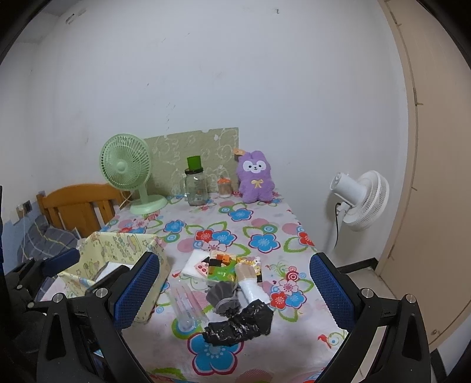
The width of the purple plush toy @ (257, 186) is 4.8 in.
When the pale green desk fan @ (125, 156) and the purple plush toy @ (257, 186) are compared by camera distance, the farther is the purple plush toy.
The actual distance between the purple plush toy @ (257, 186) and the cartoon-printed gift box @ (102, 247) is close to 21.5 in.
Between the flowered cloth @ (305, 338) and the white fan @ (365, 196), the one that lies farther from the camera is the white fan.
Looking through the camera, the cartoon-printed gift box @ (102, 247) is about 13.9 in away.
